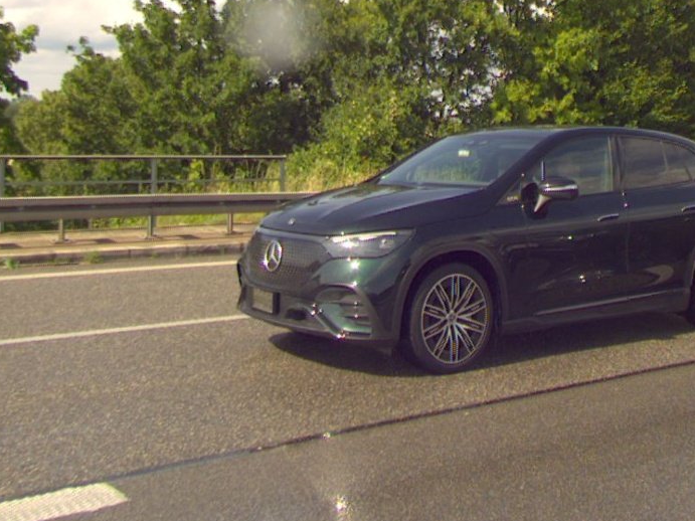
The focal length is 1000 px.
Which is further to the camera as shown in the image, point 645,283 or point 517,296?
point 645,283

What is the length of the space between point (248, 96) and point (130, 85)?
10.5 ft

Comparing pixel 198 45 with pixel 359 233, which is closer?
pixel 359 233

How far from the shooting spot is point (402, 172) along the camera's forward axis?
829 centimetres

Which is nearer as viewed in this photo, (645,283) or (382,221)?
(382,221)

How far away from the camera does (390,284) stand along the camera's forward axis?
643cm

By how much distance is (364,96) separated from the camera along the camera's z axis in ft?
71.3

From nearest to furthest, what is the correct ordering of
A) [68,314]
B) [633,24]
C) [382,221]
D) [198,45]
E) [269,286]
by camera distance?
[382,221], [269,286], [68,314], [198,45], [633,24]

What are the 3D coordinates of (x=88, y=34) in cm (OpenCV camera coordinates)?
(-611, -510, 2333)

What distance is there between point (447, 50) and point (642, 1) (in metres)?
5.81

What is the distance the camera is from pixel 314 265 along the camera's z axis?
6.78 meters

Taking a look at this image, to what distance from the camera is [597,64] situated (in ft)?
80.6

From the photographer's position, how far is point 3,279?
36.6 feet

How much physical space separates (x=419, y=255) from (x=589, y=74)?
68.6 ft

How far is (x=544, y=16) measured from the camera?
2893 centimetres

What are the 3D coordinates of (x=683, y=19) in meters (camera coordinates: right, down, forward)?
(9.49, -6.49, 27.33)

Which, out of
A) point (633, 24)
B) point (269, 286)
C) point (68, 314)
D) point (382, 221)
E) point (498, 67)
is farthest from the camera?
point (633, 24)

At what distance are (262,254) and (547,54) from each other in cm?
1878

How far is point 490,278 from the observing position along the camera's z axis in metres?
6.91

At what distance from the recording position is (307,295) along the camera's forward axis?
6.89 meters

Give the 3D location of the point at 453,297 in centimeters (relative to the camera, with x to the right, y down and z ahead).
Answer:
(72, 24, 684)

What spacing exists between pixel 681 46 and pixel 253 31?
14577 millimetres

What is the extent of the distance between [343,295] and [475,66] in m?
18.3
